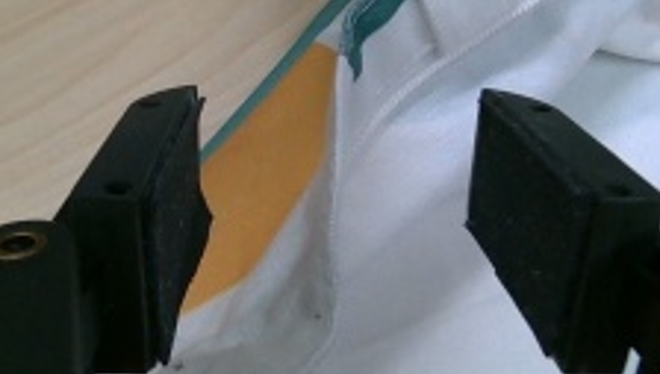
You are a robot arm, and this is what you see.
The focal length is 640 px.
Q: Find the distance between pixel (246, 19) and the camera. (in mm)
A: around 251 mm
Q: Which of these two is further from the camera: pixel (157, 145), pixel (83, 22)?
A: pixel (83, 22)
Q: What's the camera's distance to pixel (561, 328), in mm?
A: around 87 mm
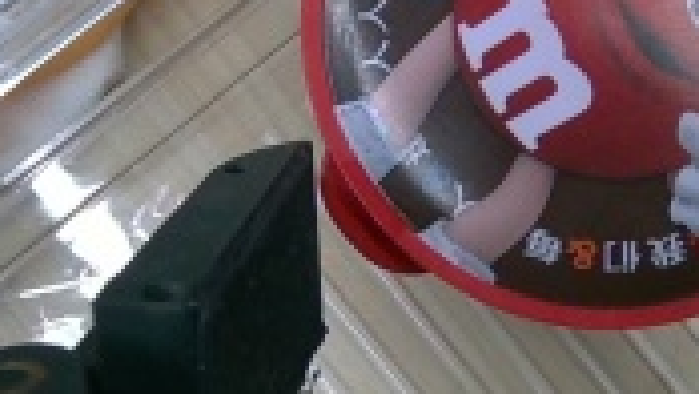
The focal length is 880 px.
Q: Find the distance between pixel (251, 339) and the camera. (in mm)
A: around 79 mm
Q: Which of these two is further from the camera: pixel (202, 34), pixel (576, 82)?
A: pixel (202, 34)
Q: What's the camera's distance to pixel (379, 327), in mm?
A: around 171 mm
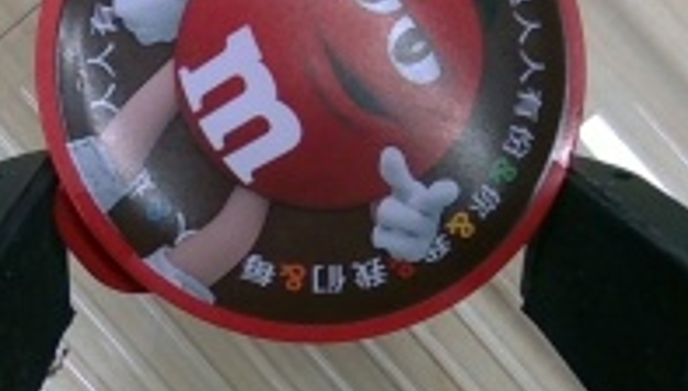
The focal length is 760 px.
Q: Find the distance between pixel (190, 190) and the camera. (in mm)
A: around 77 mm
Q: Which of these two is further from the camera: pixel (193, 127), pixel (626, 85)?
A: pixel (626, 85)
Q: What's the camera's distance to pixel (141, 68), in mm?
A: around 75 mm
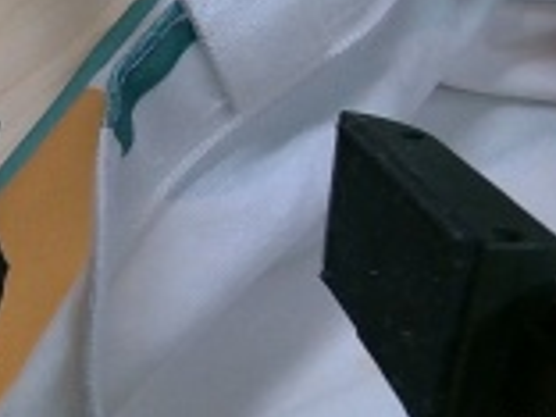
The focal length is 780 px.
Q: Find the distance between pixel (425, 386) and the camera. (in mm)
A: around 91 mm
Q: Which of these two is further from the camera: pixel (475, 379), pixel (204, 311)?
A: pixel (204, 311)
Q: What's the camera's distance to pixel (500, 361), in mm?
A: around 87 mm
